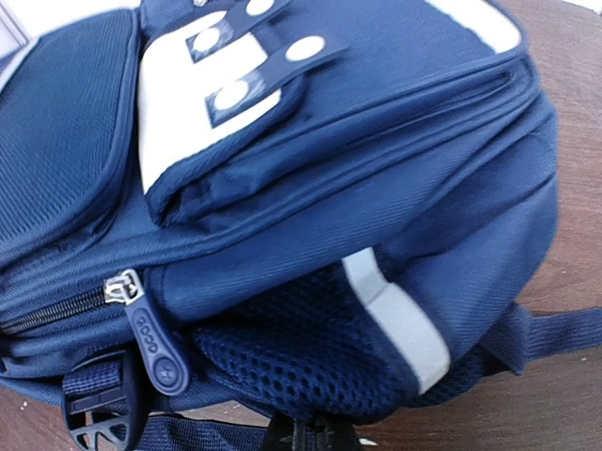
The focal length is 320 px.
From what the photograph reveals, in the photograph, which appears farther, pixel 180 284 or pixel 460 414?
pixel 460 414

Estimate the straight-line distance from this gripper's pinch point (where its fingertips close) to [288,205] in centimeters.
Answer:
6.0

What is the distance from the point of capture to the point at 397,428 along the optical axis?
0.132 metres

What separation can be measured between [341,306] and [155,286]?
55 millimetres

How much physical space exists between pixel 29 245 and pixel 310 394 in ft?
0.335

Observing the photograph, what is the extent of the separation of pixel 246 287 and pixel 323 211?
0.031 meters

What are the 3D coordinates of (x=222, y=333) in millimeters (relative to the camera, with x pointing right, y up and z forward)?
(-24, -32, 86)

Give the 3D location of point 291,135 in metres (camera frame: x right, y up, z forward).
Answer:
(-0.004, 0.026, 0.094)

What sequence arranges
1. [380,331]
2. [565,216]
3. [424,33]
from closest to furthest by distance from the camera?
[380,331]
[424,33]
[565,216]

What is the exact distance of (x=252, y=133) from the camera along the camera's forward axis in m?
0.095

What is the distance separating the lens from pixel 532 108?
109mm

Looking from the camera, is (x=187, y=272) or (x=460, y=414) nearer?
(x=187, y=272)

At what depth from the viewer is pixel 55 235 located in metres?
0.083

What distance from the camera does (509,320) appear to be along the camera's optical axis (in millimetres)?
128

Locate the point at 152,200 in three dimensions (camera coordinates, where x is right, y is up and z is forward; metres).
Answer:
(-0.049, 0.007, 0.094)

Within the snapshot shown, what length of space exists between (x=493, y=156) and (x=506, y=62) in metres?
0.041

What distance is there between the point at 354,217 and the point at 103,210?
82 mm

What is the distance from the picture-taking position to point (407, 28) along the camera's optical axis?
0.109 metres

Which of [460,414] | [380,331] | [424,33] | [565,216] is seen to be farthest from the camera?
[565,216]

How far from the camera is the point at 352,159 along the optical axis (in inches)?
3.79

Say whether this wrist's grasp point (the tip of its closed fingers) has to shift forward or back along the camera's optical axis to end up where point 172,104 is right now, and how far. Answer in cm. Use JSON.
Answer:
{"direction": "forward", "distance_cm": 2.0}

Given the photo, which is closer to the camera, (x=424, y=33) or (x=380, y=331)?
(x=380, y=331)

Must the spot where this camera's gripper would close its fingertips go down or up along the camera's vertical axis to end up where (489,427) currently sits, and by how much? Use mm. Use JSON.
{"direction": "down", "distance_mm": 50}

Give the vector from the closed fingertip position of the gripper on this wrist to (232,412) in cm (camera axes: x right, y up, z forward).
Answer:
(-4.0, -4.5, 5.3)

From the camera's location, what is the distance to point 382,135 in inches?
3.84

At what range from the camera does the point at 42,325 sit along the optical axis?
3.16 inches

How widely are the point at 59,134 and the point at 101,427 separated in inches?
4.48
